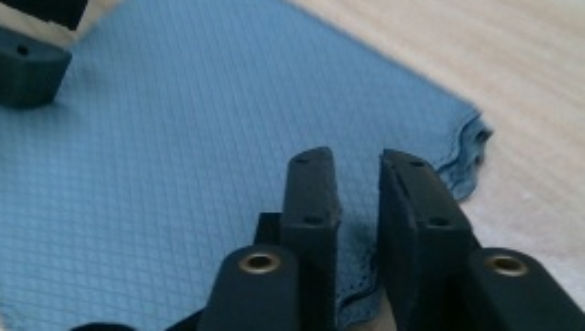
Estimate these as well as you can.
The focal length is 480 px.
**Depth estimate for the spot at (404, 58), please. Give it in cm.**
Maybe 14.9 cm.

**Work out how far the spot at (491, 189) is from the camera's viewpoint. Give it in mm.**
That's 121 mm.

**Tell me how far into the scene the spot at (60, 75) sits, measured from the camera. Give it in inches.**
Roughly 5.5 in.

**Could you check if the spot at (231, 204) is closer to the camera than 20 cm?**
Yes.

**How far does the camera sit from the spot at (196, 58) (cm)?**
It's about 15.6 cm away.

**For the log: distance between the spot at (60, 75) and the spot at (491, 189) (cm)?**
I'd say 12.4 cm.

